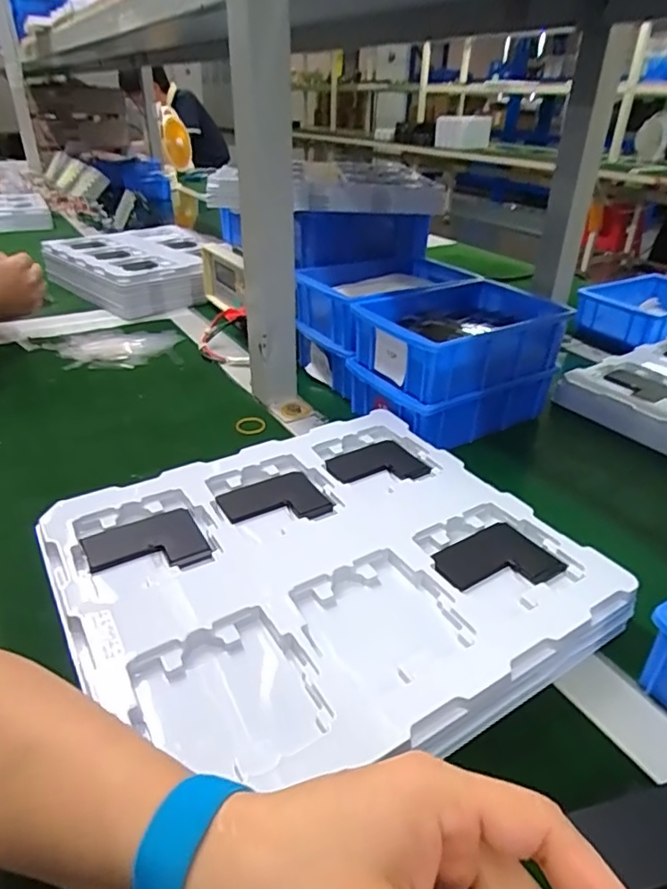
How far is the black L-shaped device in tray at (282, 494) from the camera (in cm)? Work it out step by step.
Opposite edges: (216, 503), (326, 497)
Actual size ≈ 8.7 cm
Size in the image = √((326 - 216)² + (503 - 497)²) = 110 px
Focal length ≈ 560 px
Depth = focal length × actual size / size in the image = 560 × 8.7 / 110 = 44.3 cm
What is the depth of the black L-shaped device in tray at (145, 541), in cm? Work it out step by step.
Opposite edges: (88, 565), (201, 531)
Actual size ≈ 8.3 cm
Size in the image = √((201 - 88)² + (565 - 531)²) = 118 px
Depth = focal length × actual size / size in the image = 560 × 8.3 / 118 = 39.4 cm
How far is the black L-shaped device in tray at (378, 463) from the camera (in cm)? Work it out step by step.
Opposite edges: (327, 471), (429, 466)
Actual size ≈ 9.0 cm
Size in the image = √((429 - 327)² + (471 - 466)²) = 102 px
Depth = focal length × actual size / size in the image = 560 × 9.0 / 102 = 49.4 cm
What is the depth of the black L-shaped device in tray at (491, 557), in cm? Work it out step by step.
Opposite edges: (436, 570), (558, 559)
Actual size ≈ 8.7 cm
Size in the image = √((558 - 436)² + (570 - 559)²) = 122 px
Depth = focal length × actual size / size in the image = 560 × 8.7 / 122 = 39.9 cm
